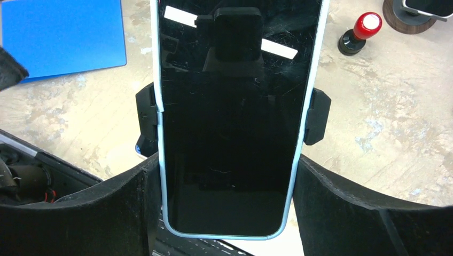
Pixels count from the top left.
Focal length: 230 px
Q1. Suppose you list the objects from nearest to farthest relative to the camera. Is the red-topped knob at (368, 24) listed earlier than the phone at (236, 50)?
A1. no

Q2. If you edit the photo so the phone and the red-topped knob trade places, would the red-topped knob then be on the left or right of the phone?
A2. left

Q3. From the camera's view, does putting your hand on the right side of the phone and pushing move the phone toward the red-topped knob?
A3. no

